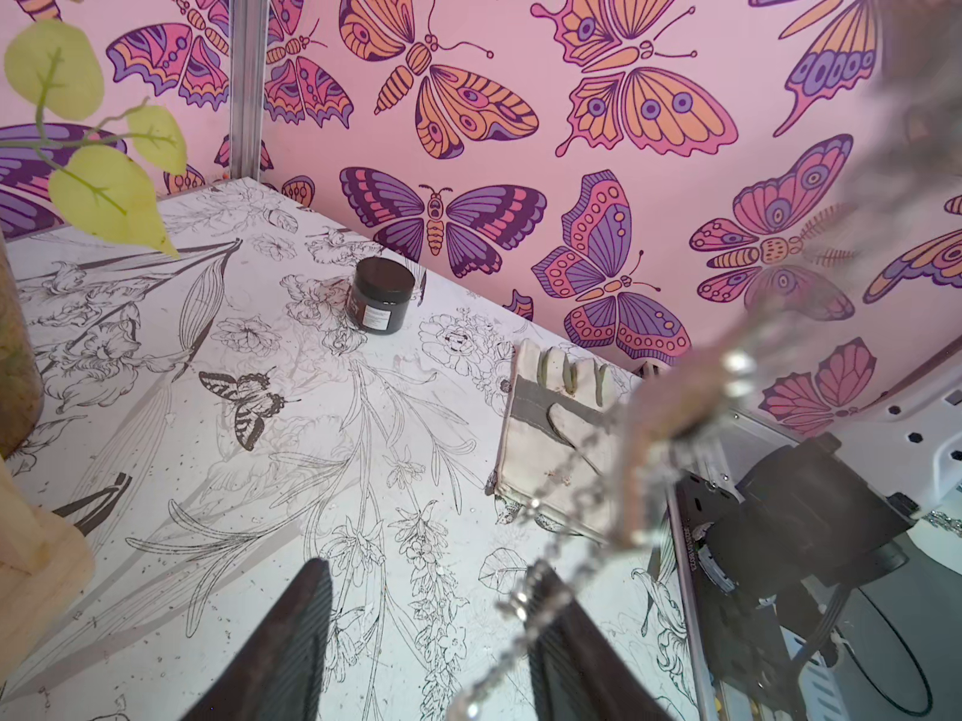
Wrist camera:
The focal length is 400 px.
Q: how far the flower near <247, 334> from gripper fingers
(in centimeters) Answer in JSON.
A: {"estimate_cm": 37.9}
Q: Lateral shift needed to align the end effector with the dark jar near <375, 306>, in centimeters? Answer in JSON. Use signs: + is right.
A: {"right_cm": -6.3}
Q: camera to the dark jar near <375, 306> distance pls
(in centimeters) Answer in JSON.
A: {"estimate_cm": 45.7}
